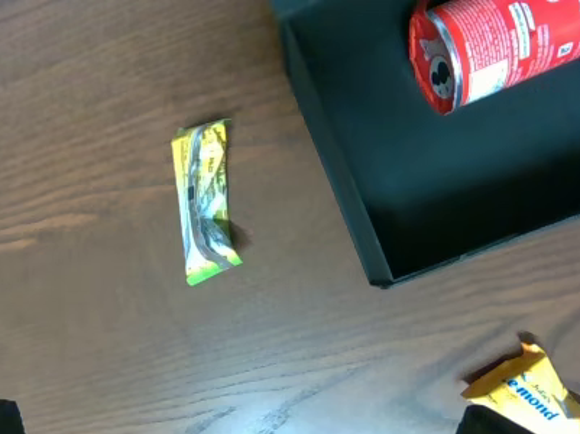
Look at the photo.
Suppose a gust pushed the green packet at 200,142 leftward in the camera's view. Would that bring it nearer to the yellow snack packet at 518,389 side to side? No.
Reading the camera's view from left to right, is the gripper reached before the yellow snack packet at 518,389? Yes.
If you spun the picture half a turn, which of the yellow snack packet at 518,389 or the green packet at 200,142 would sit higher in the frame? The yellow snack packet.
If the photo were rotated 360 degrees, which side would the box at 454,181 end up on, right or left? Right.
